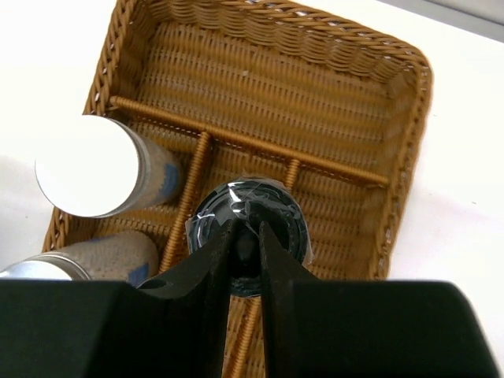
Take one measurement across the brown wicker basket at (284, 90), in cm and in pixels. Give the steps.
Actual size ≈ 29.2 cm
Edge pixels: (85, 112), (413, 167)
Size in the image = √((413 - 85)² + (167 - 112)²) = 333 px
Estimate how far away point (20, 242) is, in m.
0.319
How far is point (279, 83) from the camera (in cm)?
32.6
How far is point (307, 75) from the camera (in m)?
0.327
